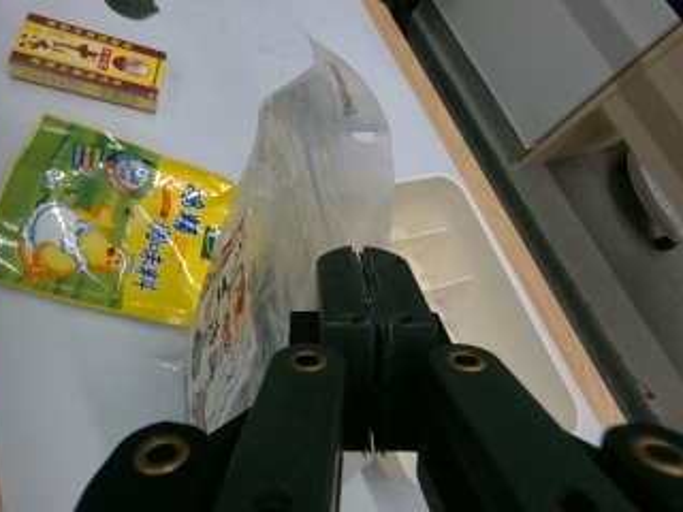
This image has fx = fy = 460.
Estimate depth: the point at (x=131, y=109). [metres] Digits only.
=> 0.420
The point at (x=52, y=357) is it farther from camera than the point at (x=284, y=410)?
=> Yep
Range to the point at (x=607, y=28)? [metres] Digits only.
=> 1.274
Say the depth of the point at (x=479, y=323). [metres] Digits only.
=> 0.424
